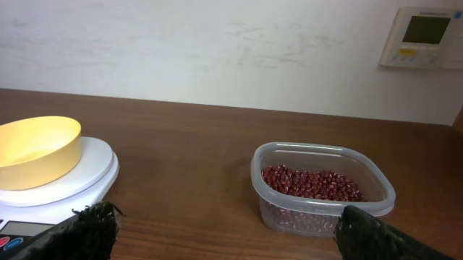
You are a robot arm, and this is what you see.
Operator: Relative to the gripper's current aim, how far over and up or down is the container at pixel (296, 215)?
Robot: right 7.5cm, down 12.7cm
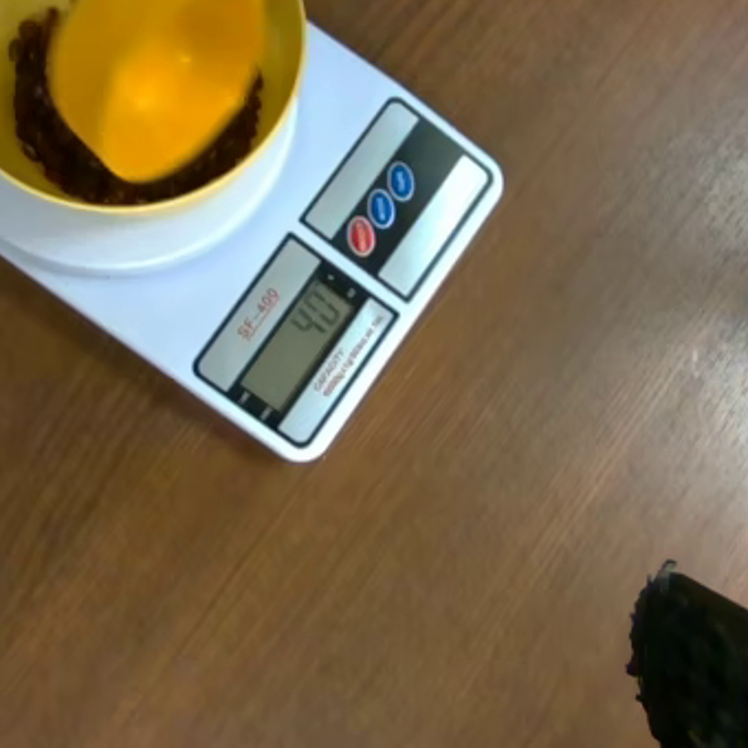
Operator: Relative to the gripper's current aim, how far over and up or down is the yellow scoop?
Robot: left 5.1cm, up 6.1cm
